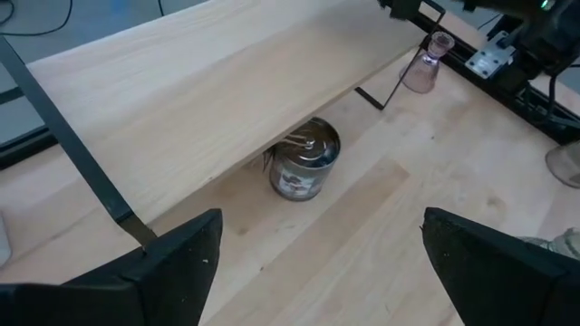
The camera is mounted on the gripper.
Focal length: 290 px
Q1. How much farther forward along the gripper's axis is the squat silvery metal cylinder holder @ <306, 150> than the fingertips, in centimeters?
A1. 22.2

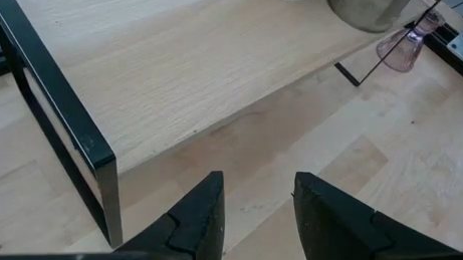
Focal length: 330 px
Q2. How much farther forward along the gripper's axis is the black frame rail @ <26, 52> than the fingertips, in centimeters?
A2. 8.0

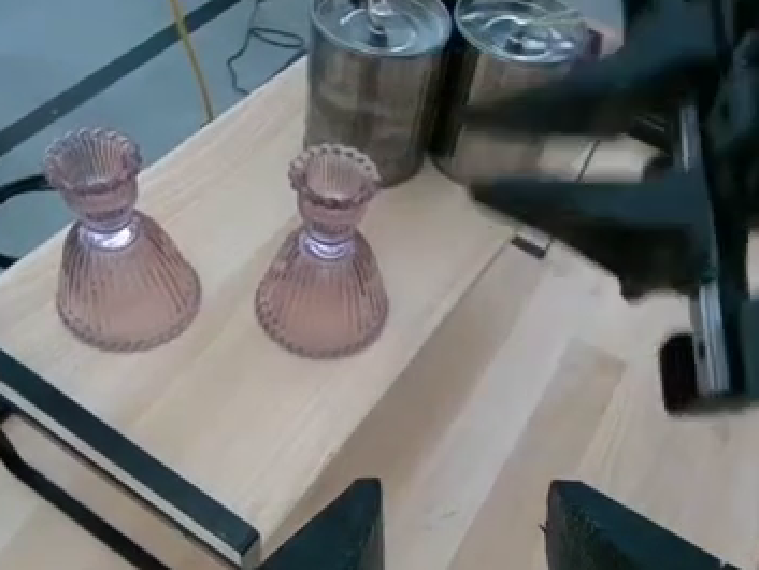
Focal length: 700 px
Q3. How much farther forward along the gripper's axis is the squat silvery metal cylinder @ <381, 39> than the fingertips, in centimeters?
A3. 30.7

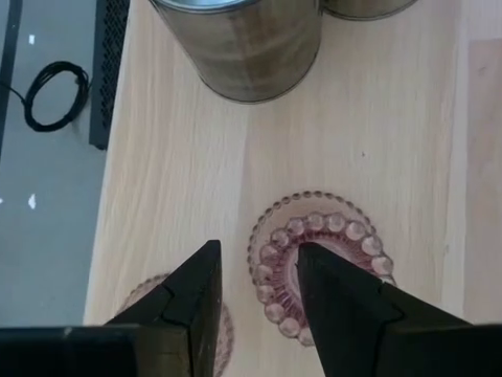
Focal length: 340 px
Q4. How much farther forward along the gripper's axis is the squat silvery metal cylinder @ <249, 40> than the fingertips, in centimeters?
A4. 4.6

